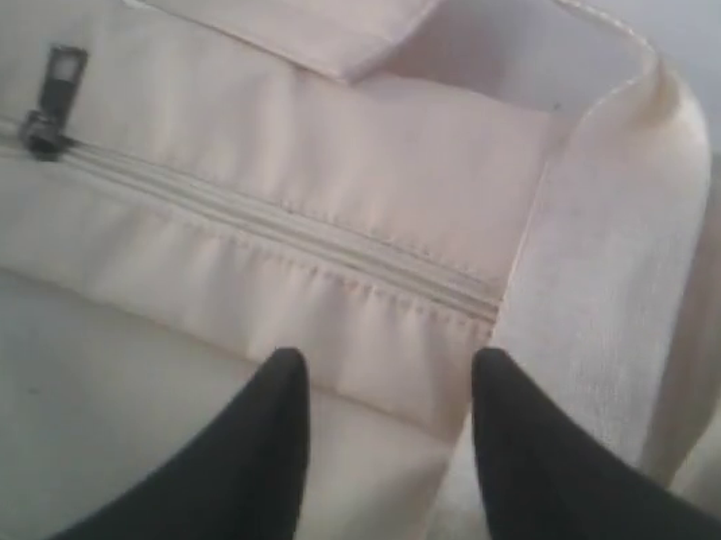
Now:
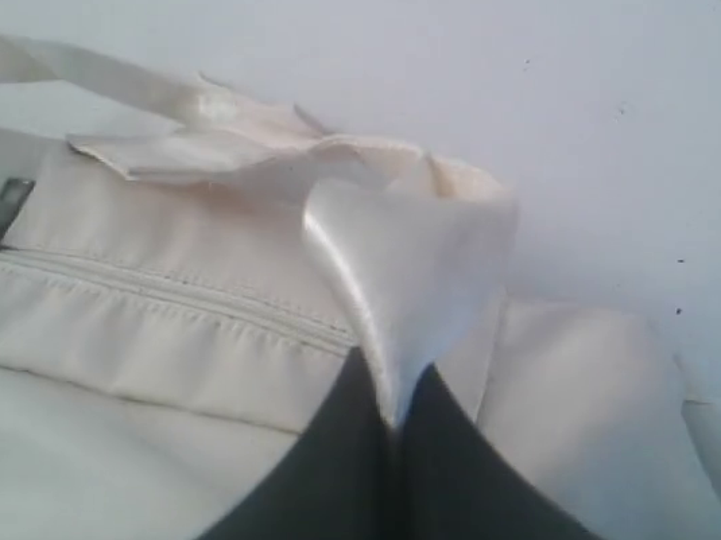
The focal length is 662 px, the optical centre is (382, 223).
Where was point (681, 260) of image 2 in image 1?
out of view
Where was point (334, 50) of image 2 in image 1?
out of view
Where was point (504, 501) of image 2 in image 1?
on the gripper
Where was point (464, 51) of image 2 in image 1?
out of view
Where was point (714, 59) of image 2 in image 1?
out of view
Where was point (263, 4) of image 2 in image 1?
out of view
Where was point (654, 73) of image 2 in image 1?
out of view
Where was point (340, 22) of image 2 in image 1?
out of view
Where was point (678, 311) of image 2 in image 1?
out of view
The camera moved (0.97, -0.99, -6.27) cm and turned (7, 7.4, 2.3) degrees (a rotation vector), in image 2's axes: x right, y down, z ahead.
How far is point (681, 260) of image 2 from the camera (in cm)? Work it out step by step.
In image 1: out of view, so can't triangulate
Estimated depth ≈ 29.1 cm
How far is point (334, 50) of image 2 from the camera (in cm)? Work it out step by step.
In image 1: out of view, so can't triangulate
Estimated depth ≈ 31.8 cm
